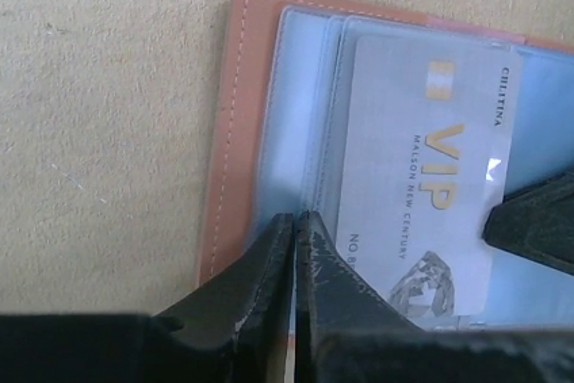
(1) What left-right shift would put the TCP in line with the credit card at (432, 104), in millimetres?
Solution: 41 mm right.
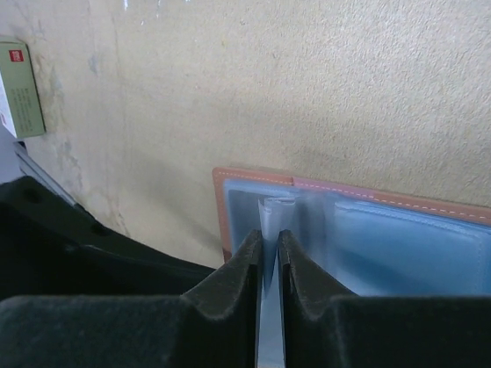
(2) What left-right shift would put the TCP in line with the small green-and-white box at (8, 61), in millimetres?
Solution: 299 mm left.
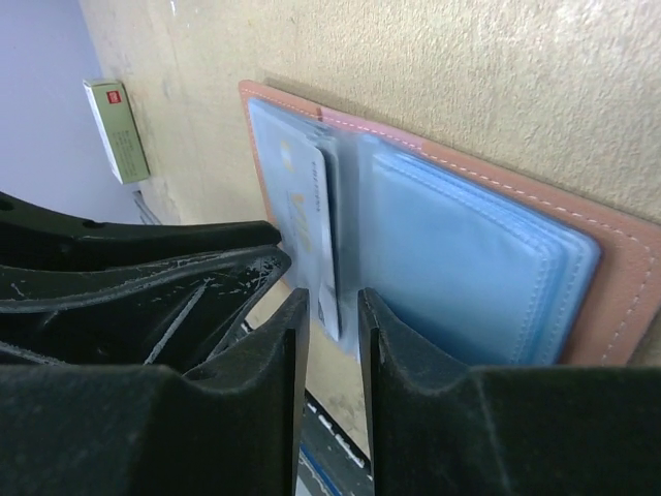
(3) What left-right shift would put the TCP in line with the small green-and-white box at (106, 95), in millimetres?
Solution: 249 mm left.
